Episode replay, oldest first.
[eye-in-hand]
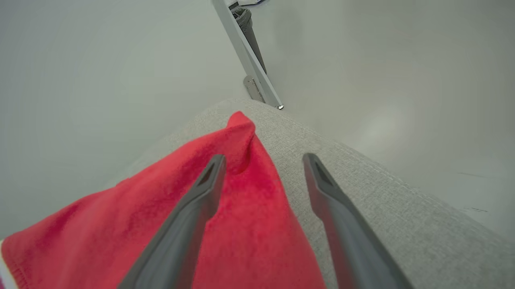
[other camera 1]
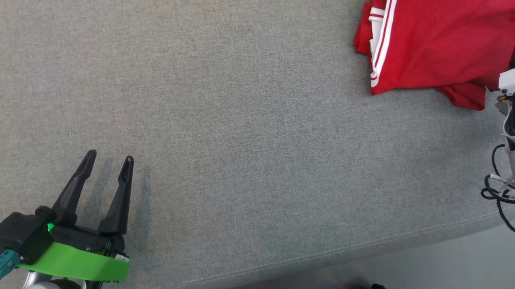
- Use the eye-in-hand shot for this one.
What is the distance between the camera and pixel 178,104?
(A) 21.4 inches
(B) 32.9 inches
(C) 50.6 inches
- A
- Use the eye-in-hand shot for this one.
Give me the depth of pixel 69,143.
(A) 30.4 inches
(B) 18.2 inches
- B
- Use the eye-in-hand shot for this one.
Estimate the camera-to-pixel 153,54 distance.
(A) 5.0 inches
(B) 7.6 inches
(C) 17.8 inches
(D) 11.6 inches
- C
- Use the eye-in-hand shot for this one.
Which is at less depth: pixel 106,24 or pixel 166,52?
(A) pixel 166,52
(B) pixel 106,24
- B
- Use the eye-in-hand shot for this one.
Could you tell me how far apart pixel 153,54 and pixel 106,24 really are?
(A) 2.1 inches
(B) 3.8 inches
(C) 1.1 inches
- B
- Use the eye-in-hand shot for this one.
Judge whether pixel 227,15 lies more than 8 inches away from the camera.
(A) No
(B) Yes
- B
